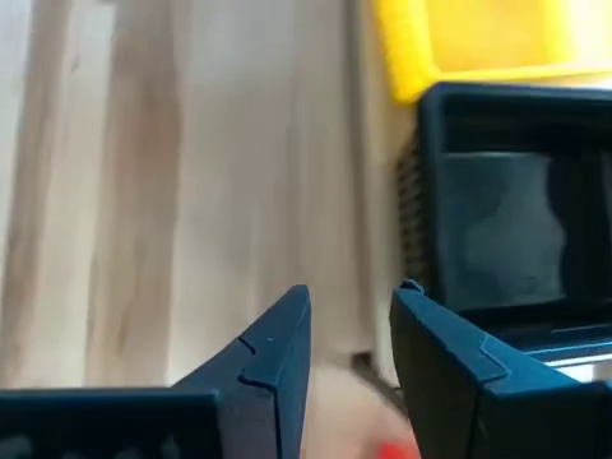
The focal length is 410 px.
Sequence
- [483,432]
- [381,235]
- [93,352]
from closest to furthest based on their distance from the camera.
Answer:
[483,432], [93,352], [381,235]

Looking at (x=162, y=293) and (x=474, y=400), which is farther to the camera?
(x=162, y=293)

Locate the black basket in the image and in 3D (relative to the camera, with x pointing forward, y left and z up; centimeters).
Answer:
(536,218), at (29.4, -16.6, 0.8)

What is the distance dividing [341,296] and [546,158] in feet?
0.609

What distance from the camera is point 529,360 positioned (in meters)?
0.066

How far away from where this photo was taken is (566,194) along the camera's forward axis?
0.992 feet

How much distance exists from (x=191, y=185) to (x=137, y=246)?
4.7 centimetres

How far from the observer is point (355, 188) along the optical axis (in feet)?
0.890

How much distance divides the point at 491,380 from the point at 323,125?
22.9 centimetres

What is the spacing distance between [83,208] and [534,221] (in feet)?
0.969

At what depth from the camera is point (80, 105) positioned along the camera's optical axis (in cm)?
23.8

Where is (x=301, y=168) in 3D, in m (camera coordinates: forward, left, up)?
(0.264, 0.003, 0.039)

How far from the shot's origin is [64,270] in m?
0.229

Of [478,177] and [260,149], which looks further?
[478,177]

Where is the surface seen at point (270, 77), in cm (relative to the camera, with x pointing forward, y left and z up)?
(26.4, 2.2, 9.7)

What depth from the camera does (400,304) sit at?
3.66 inches

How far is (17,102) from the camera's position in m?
0.230

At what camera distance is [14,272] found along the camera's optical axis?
22.4 centimetres
